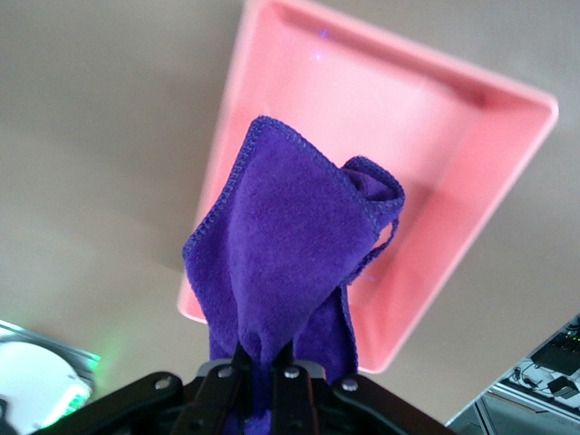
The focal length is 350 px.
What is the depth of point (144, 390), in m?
0.106
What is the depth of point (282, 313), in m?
0.132
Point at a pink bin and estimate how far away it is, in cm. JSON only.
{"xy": [456, 129], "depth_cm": 37.2}
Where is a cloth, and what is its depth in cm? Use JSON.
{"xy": [293, 227], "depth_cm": 14.4}
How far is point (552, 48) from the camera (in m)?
0.331
